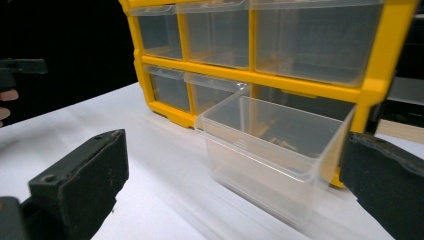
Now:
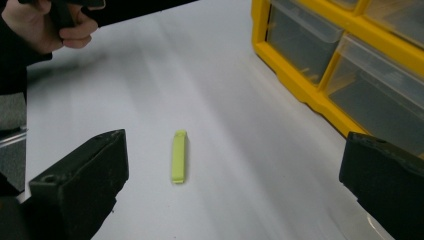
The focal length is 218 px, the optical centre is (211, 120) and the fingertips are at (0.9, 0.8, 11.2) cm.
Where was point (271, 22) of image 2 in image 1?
[155, 88]
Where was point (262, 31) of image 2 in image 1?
[151, 95]
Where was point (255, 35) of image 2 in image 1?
[147, 98]
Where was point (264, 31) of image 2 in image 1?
[152, 94]
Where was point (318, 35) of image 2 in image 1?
[174, 78]
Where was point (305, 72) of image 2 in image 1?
[182, 107]
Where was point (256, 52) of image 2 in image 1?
[152, 109]
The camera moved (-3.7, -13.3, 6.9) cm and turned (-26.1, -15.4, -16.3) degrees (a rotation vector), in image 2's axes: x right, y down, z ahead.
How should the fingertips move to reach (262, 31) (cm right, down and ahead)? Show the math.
Match in image 1: (151, 95)
Lens distortion: small
Without the rotation = (151, 95) rotated by (26.1, 15.4, 16.3) degrees = (232, -27)
Shift in y = -27 - 31 = -58 px
Pixels from centre = -27 - 120 = -147 px
Depth = (focal length × move down - pixels from centre × move ahead) / shift = (218 × (-13.3) - (-147) × 6.9) / (-58) = (-2899.4 - (-1014.3)) / (-58) = -1885.1 / (-58) = 32.5 cm
Right of the camera = (x - centre x) × depth / focal length = (262 - 211) × 32.5 / 218 = 7.6 cm
Down from the camera = (y - centre y) × depth / focal length = (31 - 120) × 32.5 / 218 = -13.3 cm
From the fingertips = (right, down, depth) - fingertips = (7.6, -13.3, 32.5) - (0.9, 0.8, 11.2) = (6.7, -14.1, 21.3) cm
Between the fingers? no
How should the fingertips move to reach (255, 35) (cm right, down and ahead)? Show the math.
Match in image 1: (147, 98)
Lens distortion: small
Without the rotation = (147, 98) rotated by (26.1, 15.4, 16.3) degrees = (227, -23)
Shift in y = -23 - 35 = -58 px
Pixels from centre = -23 - 120 = -143 px
Depth = (focal length × move down - pixels from centre × move ahead) / shift = (218 × (-13.3) - (-143) × 6.9) / (-58) = (-2899.4 - (-986.7)) / (-58) = -1912.7 / (-58) = 33.0 cm
Right of the camera = (x - centre x) × depth / focal length = (255 - 211) × 33.0 / 218 = 6.7 cm
Down from the camera = (y - centre y) × depth / focal length = (35 - 120) × 33.0 / 218 = -12.9 cm
From the fingertips = (right, down, depth) - fingertips = (6.7, -12.9, 33.0) - (0.9, 0.8, 11.2) = (5.8, -13.7, 21.8) cm
Between the fingers? no
